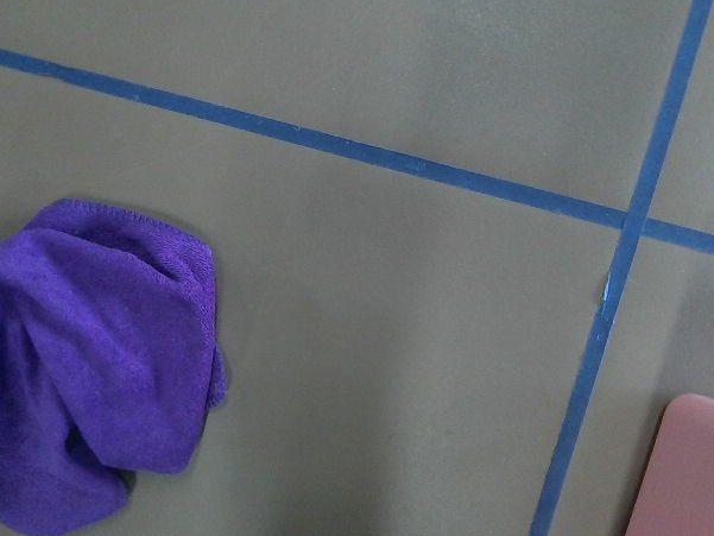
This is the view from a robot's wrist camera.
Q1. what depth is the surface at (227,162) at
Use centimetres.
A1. 32 cm.

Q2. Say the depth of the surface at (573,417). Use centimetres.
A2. 30 cm.

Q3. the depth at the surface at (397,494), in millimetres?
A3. 312 mm.

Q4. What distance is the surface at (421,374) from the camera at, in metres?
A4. 0.31 m.

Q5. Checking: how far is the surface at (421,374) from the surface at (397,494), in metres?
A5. 0.07 m.

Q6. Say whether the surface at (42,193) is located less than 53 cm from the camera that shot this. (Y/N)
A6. Y.

